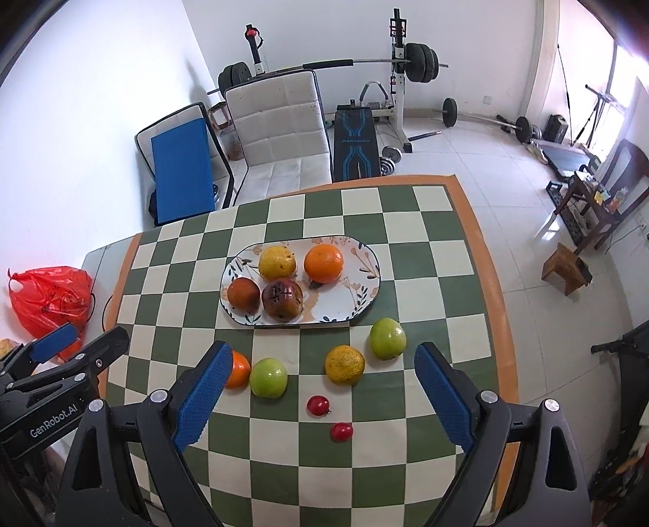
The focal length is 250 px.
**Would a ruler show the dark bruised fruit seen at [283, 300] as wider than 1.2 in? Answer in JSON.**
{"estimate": true}

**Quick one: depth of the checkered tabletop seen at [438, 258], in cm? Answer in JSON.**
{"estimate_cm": 42.1}

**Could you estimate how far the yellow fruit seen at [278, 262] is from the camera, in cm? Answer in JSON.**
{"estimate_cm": 39.1}

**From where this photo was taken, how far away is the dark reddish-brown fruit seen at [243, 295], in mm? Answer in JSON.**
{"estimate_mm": 377}

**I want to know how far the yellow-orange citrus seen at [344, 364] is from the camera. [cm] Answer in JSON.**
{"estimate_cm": 31.3}

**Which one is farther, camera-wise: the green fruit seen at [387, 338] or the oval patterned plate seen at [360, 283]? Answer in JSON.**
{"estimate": "oval patterned plate"}

